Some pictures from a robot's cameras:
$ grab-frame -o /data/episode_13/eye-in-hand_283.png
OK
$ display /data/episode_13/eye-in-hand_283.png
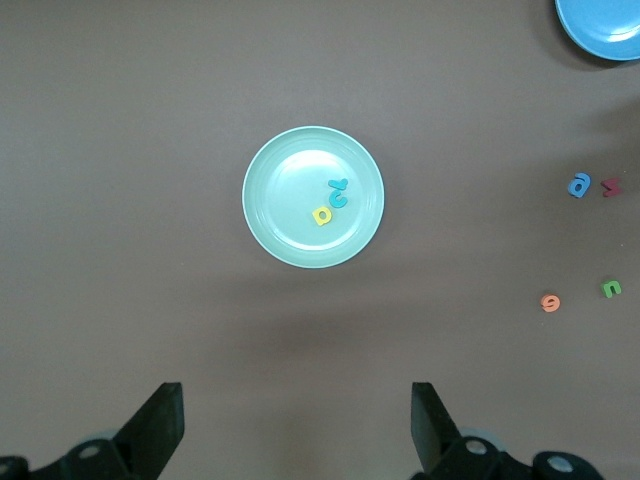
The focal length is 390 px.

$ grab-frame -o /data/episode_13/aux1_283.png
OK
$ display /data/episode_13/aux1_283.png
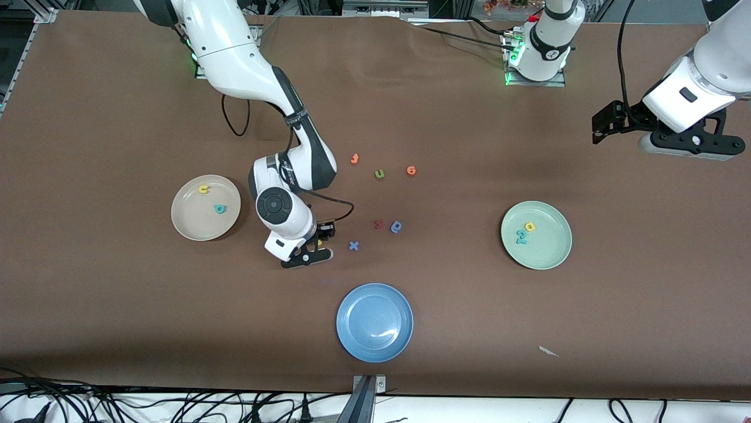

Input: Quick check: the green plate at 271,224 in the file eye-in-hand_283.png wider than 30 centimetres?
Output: No.
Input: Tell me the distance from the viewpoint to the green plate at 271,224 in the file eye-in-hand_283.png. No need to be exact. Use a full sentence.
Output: The distance from the camera to the green plate at 271,224 in the file eye-in-hand_283.png is 56 centimetres.
